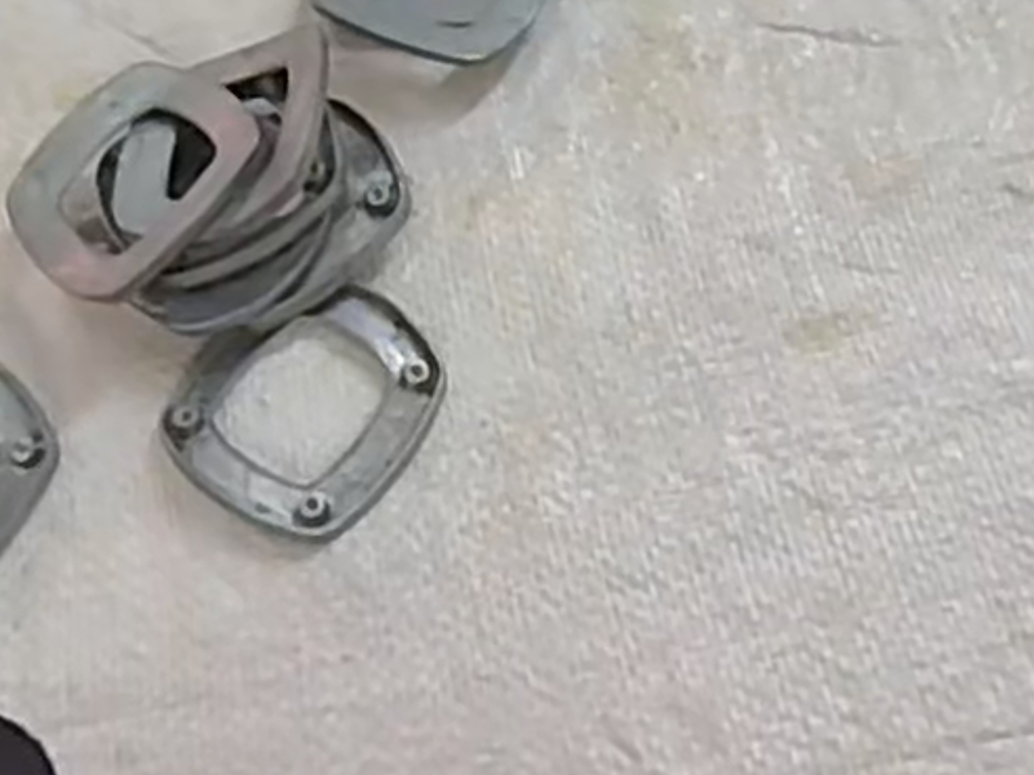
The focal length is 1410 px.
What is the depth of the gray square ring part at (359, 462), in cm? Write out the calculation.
Endpoints: (214, 501), (402, 313)
Real size ~ 6.4 cm
Size in the image = sqrt((402 - 214)**2 + (501 - 313)**2) = 266 px
Depth = focal length * real size / size in the image = 1410 * 6.4 / 266 = 33.9 cm
